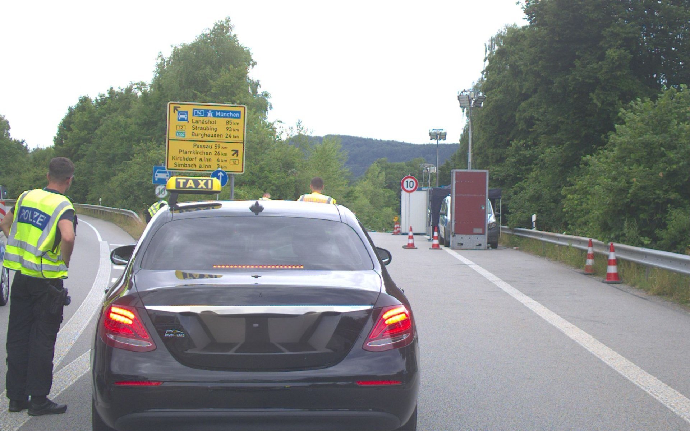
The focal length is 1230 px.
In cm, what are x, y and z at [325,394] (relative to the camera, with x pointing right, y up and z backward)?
(-9, -91, -615)

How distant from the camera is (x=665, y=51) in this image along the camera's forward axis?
136ft

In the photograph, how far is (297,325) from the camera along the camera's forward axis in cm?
622

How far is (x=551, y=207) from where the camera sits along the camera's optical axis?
157 ft

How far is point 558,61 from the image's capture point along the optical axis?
4288 centimetres

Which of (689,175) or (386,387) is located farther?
(689,175)

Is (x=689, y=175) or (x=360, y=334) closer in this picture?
(x=360, y=334)

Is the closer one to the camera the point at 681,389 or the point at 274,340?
the point at 274,340

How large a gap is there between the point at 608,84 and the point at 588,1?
3347 mm

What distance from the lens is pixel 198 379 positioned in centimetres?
613

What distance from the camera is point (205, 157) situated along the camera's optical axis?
171 ft

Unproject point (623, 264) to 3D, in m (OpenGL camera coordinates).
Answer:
(5.41, -1.02, -23.73)

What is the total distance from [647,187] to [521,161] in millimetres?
33645

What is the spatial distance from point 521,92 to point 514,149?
10.7ft

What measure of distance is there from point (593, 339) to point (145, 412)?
847 cm

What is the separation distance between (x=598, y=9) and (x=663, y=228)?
58.4 feet

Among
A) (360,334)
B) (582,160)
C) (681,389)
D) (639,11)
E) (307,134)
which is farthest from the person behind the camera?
(307,134)

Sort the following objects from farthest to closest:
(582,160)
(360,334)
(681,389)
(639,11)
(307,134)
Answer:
1. (307,134)
2. (582,160)
3. (639,11)
4. (681,389)
5. (360,334)

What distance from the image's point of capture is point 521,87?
195ft

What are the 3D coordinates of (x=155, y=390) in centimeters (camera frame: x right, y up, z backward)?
(-92, -88, -605)

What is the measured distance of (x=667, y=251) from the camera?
20949mm

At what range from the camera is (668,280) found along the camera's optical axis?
21047 mm

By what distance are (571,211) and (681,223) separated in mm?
21018
